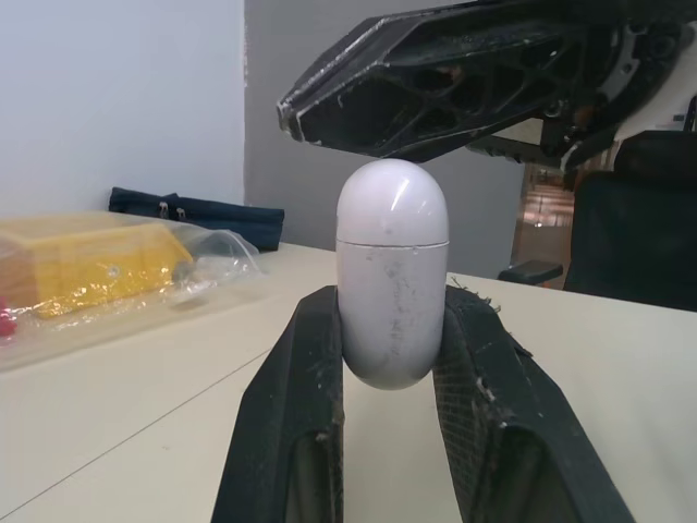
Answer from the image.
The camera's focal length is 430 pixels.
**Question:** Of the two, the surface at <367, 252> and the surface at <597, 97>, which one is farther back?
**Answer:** surface at <597, 97>

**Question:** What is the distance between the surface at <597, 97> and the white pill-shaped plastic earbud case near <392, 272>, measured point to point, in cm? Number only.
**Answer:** 7.9

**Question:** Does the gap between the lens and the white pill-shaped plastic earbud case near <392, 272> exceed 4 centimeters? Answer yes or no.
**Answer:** Yes

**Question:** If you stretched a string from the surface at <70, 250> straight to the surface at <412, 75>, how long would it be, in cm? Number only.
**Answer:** 41.5

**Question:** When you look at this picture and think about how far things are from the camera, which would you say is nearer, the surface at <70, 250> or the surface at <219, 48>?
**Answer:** surface at <70, 250>

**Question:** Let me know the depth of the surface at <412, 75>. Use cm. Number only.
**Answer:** 8.2

